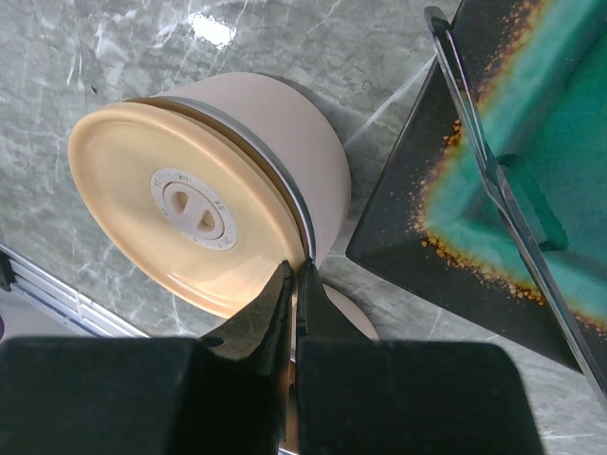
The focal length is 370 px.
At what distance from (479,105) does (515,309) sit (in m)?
0.10

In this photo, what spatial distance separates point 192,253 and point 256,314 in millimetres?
94

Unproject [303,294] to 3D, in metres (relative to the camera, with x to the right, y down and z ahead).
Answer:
(-0.002, 0.020, 0.108)

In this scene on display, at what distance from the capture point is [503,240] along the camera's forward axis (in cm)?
17.0

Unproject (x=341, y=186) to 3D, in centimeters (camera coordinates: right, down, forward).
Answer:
(1.5, -1.9, 17.8)

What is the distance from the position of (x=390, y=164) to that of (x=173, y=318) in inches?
11.21

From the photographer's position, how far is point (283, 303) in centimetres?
10.2

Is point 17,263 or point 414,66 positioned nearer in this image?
point 414,66

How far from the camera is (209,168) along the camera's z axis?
0.410ft

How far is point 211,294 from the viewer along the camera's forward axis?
18.9 centimetres

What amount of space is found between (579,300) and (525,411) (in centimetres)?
17.4

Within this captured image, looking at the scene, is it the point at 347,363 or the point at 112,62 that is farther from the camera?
the point at 112,62

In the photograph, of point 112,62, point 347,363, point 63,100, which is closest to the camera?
point 347,363

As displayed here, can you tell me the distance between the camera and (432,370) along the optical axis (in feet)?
0.10

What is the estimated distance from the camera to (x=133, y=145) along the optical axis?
0.450 feet

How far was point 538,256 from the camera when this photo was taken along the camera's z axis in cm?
13.6

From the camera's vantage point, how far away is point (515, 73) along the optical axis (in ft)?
0.43

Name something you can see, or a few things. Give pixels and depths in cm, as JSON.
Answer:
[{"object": "teal tray", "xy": [569, 85], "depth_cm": 13.2}]
